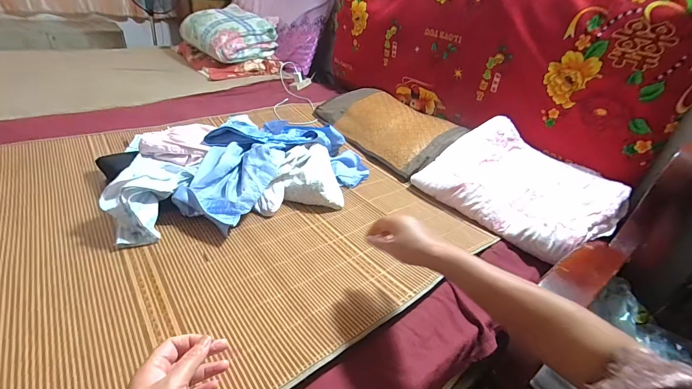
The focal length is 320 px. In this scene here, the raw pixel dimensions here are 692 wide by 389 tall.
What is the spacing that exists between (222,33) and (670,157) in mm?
1751

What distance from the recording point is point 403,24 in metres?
1.252

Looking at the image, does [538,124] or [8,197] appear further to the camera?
[538,124]

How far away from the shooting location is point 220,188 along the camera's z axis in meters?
0.766

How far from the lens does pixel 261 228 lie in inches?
28.89

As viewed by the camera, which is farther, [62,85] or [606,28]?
[62,85]

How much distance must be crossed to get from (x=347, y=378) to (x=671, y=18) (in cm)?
100.8

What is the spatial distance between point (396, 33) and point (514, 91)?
540 mm

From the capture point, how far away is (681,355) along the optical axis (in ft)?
2.307

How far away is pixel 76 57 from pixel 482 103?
204.2cm

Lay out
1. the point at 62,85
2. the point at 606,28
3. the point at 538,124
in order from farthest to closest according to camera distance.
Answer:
the point at 62,85
the point at 538,124
the point at 606,28

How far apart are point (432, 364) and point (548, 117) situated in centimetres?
80.3

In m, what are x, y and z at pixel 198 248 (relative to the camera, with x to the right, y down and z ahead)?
(-0.298, 0.109, 0.660)

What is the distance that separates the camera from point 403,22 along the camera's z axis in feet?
4.100

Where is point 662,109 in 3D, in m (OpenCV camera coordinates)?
(0.776, -0.209, 0.776)

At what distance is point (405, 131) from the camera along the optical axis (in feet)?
3.638

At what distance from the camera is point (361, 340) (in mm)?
514

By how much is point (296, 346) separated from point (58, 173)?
2.580 feet

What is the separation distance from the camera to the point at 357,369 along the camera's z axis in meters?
0.478

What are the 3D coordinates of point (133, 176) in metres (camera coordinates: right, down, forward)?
(-0.431, -0.037, 0.662)

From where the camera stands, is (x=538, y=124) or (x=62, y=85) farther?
(x=62, y=85)

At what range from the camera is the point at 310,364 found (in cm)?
46.6

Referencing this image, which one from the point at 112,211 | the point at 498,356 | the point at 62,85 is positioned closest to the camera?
the point at 498,356
